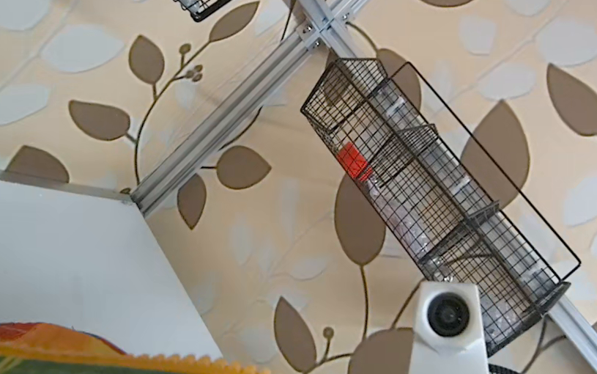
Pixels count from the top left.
Q1. What's the z-distance of the spot at <237, 46> from the camera, in m? A rough figure will do.
A1. 0.73

Q2. In this image, is the spot at <241, 129> over 2 m away from the camera?
A2. No

Q3. Quick one: depth of the spot at <595, 119>, in m? A rough figure will do.
A3. 0.63

Q4. From where this photo was taken, how far away is the spot at <190, 120>, in m? A rough figure will do.
A4. 0.80

